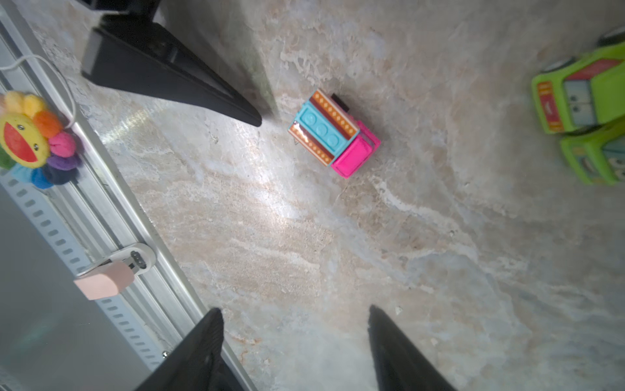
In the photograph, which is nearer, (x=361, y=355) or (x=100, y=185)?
(x=100, y=185)

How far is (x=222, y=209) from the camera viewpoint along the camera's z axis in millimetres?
227

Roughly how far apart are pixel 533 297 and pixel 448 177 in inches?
5.54

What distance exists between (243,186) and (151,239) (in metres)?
0.134

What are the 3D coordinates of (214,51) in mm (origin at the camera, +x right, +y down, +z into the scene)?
(-66, -109, 178)

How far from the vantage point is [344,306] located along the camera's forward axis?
0.243m

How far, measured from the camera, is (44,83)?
21.3 centimetres

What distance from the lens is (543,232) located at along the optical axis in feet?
0.600

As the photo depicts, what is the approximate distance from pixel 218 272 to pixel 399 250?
196 millimetres

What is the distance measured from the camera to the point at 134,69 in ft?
0.411

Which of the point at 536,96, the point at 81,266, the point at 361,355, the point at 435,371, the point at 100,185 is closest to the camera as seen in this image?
the point at 435,371

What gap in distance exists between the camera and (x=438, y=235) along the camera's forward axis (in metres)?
0.199

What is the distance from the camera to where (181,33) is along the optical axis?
0.178 m

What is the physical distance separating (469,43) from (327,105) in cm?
10.7

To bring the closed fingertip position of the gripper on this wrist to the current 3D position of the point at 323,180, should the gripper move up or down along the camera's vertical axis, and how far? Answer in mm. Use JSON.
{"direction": "up", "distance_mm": 63}

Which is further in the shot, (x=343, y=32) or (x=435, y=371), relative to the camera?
(x=343, y=32)

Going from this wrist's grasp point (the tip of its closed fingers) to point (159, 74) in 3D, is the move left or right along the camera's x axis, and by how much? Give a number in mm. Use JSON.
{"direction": "left", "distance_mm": 82}

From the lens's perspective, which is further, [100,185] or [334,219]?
[100,185]

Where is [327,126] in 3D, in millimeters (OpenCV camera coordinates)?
(21, -42, 147)

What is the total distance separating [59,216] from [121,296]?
0.119 meters

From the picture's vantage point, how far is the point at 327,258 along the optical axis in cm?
22.6

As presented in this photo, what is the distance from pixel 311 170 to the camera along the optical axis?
198 mm

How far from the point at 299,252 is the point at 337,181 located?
0.271 ft

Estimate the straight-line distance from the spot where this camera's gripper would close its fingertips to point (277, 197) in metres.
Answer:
0.129

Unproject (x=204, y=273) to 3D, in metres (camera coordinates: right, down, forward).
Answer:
(-0.108, 0.088, 0.258)

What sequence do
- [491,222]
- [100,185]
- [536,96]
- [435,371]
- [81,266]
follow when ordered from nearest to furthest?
1. [435,371]
2. [536,96]
3. [491,222]
4. [100,185]
5. [81,266]

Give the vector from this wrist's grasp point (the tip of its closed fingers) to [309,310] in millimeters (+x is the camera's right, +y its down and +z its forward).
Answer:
(17, 75, 158)
